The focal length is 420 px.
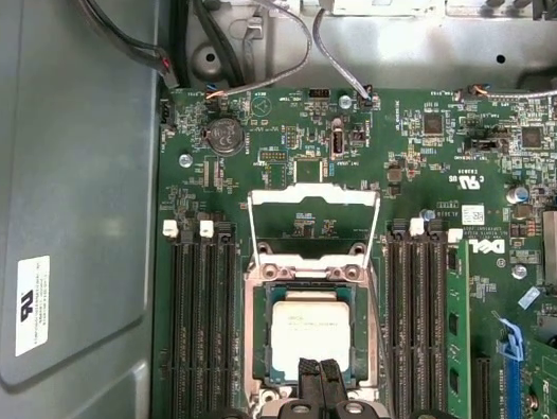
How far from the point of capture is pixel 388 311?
0.774 feet

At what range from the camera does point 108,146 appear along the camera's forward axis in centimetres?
19.4

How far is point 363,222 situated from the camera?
0.24 meters

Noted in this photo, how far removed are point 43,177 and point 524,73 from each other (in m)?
0.27

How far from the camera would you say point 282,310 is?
234 millimetres

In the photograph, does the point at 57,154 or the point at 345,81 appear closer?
the point at 57,154

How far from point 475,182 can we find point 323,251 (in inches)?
3.86

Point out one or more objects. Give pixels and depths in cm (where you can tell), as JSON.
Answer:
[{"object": "cpu cover", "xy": [311, 195]}, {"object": "motherboard", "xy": [454, 175], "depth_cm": 24.1}]

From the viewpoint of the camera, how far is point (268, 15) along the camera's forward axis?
26.8cm

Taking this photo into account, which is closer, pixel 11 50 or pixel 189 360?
pixel 11 50

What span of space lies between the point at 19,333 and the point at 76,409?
0.177 ft

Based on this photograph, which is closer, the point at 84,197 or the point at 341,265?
the point at 84,197

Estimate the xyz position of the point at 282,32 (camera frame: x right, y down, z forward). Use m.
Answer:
(0.002, -0.114, 0.267)

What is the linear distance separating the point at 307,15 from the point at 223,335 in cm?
20.5

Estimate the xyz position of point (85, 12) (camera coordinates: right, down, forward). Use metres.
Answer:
(-0.074, -0.075, 0.160)

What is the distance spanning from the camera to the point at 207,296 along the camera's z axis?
0.24 m

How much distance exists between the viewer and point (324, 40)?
0.867 feet

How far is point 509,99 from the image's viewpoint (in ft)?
0.79
